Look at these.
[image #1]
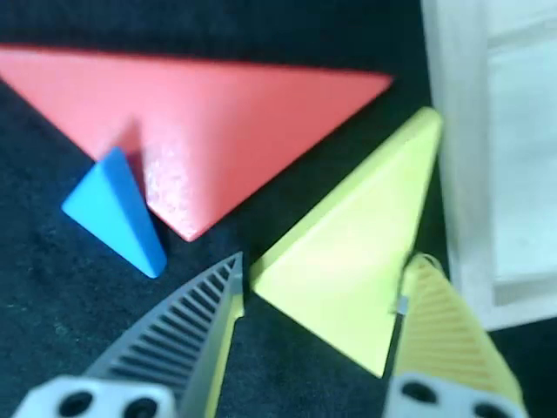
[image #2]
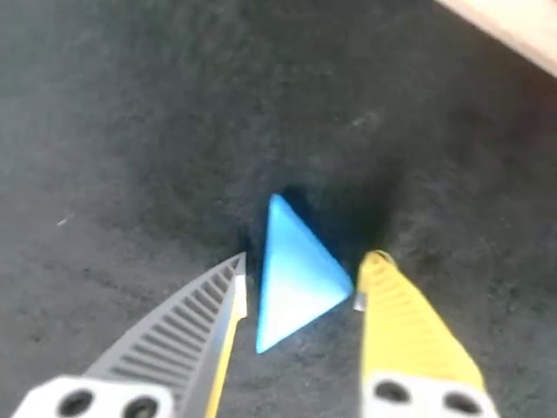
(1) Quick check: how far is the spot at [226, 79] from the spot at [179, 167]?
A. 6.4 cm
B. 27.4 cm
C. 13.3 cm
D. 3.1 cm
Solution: D. 3.1 cm
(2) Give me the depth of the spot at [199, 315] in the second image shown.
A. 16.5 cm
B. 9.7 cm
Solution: B. 9.7 cm
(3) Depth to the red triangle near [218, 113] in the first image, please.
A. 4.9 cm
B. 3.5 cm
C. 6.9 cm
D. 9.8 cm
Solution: D. 9.8 cm
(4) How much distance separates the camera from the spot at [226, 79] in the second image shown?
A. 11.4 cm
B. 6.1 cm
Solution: A. 11.4 cm
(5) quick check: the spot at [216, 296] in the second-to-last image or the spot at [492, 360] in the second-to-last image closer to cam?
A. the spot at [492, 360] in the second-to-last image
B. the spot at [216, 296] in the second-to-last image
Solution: A. the spot at [492, 360] in the second-to-last image
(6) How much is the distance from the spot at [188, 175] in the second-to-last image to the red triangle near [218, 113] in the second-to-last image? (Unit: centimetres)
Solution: 1.9 cm
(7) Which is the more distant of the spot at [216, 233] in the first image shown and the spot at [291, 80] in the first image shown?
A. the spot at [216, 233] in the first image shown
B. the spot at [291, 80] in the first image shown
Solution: A. the spot at [216, 233] in the first image shown
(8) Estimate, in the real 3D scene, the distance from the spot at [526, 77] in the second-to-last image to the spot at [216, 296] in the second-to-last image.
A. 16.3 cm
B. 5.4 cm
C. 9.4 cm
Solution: C. 9.4 cm
